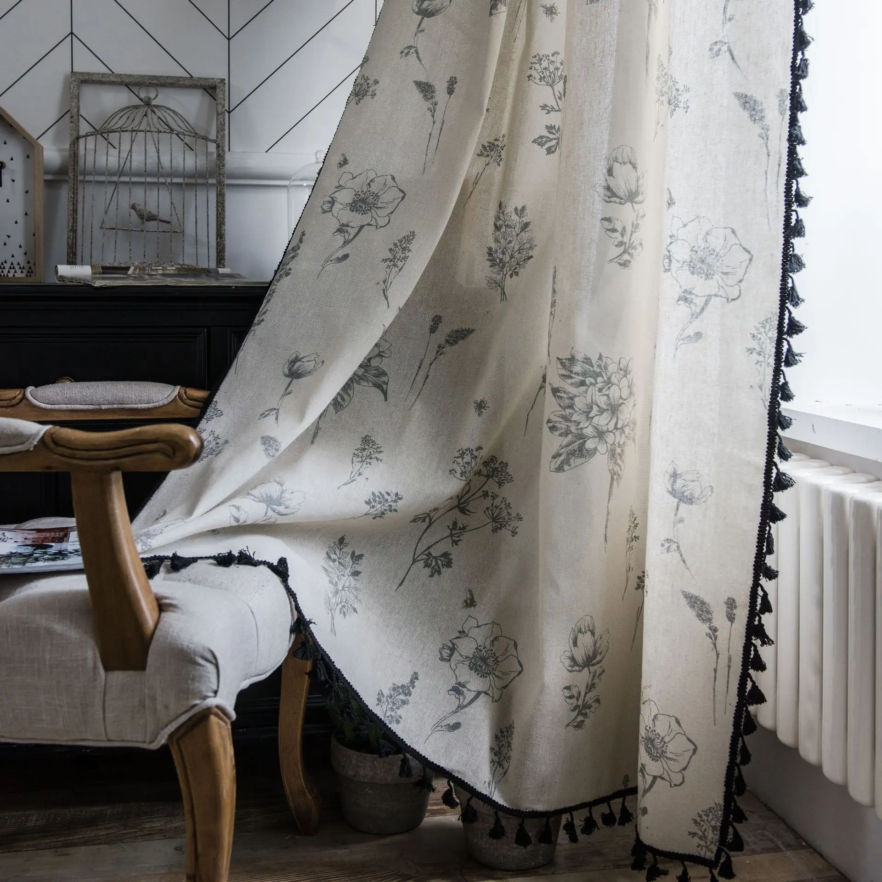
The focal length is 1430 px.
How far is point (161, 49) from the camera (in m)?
3.004
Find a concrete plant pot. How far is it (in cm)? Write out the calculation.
Position in the image: (507, 843)
Endpoints: (463, 824), (553, 855)
Apparent size = sqrt((553 - 463)^2 + (855 - 824)^2) = 95 px
Actual size: about 15.8 cm
Distance = focal length * actual size / apparent size = 1430 * 15.8 / 95 = 237.8 cm
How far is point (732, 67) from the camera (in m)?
2.111
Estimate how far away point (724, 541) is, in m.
2.159
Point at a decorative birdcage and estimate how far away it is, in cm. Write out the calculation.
Position in the image: (146, 179)
Endpoints: (144, 77), (148, 269)
Apparent size = sqrt((148 - 144)^2 + (269 - 77)^2) = 192 px
Actual size: about 40.6 cm
Distance = focal length * actual size / apparent size = 1430 * 40.6 / 192 = 302.4 cm
